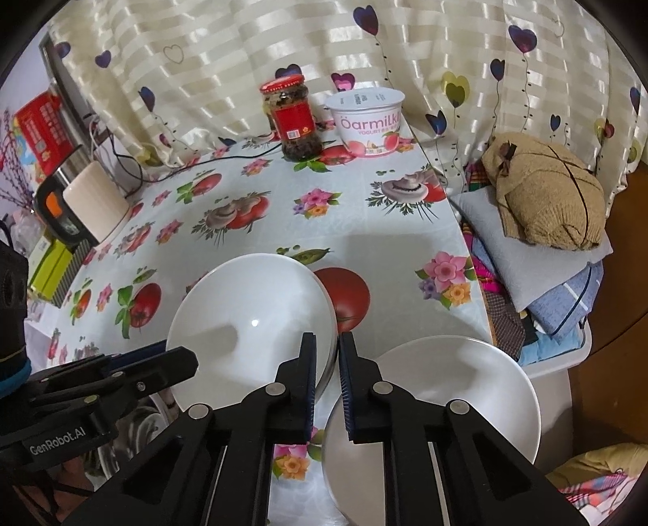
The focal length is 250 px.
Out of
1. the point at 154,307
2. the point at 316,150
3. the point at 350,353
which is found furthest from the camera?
the point at 316,150

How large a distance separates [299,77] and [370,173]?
0.559ft

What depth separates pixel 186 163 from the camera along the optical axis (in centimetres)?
51.4

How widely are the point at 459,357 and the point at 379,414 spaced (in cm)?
6.6

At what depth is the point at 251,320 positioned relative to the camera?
0.546 feet

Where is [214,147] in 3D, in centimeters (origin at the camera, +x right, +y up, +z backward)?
(-25.2, 29.6, -48.4)

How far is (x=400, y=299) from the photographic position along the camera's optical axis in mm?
195

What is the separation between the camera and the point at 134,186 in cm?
53.3

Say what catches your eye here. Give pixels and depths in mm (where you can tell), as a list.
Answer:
- brown cushion (547, 194)
- flower-print table (251, 190): 345 mm

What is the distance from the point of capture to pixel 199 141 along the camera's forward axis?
0.45 meters

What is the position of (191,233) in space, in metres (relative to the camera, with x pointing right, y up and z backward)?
(-0.189, 0.060, -0.319)

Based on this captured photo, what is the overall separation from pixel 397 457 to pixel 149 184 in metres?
0.76

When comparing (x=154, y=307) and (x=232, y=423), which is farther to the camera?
(x=154, y=307)

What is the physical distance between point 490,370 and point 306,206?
0.835ft

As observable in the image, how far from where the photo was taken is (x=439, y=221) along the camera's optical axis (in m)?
0.23

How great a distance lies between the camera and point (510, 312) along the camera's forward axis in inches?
15.45

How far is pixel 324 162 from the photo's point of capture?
1.144ft

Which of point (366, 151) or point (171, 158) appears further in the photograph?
point (171, 158)
